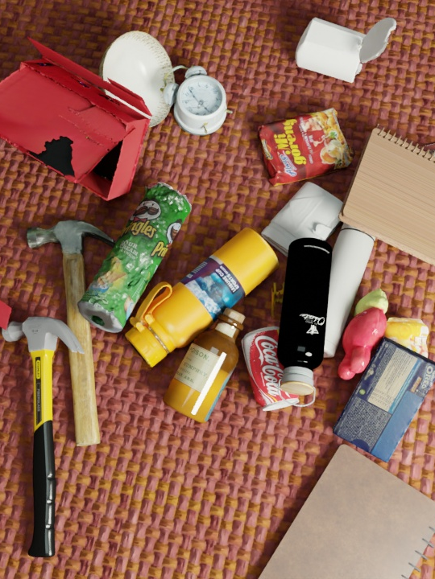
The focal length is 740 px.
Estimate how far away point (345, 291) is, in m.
1.024
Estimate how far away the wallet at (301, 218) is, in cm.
109.0
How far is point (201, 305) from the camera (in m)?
1.001
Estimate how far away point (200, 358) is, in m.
0.972
